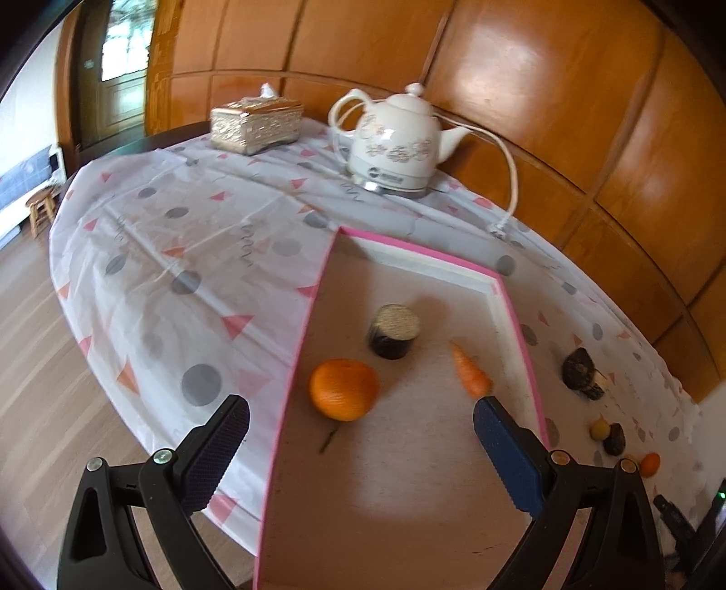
### Tell me if pixel <160, 476> is farther away than pixel <476, 90>. (yes/no)
No

### Of pixel <471, 243> and pixel <252, 321>, which one is farther from the camera?
Pixel <471, 243> is deeper.

### how about pixel <345, 214>, is it farther than 0.76 m from the camera
(yes/no)
No

### Looking at this photo, what's the depth of pixel <318, 170>?
Estimated at 0.422 m.

### Range to pixel <584, 336>?
Somewhere near 0.337 m.

### Pixel <584, 336> from pixel <476, 90>, distance?
Close to 0.475 m.

### If you measured straight from pixel <318, 170> to pixel <471, 243> with a ruler, what would you get?
Somewhere around 0.276 m.

